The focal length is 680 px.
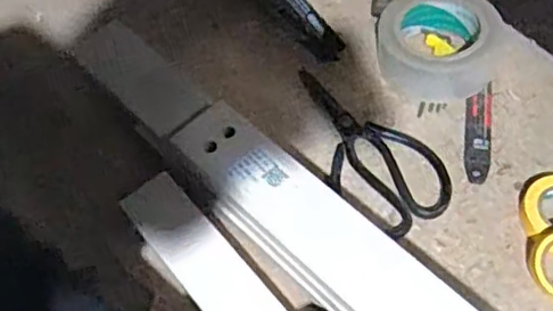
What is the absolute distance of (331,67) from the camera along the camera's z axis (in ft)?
2.185

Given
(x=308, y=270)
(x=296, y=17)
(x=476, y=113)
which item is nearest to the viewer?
(x=308, y=270)

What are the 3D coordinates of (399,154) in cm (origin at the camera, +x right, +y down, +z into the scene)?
(11.3, -0.1, 61.6)

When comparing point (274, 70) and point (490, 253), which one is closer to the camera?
point (490, 253)

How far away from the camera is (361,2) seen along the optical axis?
71.4cm

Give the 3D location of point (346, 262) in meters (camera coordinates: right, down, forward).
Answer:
(0.053, 0.081, 0.517)

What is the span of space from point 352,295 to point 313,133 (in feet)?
0.580

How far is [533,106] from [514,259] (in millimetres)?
162

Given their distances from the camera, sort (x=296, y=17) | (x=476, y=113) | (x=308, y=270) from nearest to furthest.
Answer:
1. (x=308, y=270)
2. (x=476, y=113)
3. (x=296, y=17)

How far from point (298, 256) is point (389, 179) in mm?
127

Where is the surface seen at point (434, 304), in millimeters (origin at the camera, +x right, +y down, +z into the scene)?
(113, 106, 486)

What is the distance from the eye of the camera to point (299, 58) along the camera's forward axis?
26.40 inches

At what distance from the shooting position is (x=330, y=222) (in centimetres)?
52.5

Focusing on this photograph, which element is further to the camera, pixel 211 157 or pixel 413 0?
pixel 413 0

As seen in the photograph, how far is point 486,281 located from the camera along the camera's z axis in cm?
55.3

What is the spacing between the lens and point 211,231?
57.1cm

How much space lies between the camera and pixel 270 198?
0.535 m

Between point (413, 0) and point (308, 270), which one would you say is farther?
point (413, 0)

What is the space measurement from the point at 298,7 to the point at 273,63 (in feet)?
0.249

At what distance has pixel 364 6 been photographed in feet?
2.333

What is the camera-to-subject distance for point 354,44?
2.213ft

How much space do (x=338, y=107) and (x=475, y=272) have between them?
19.9cm

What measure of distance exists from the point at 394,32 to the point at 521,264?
0.243 metres
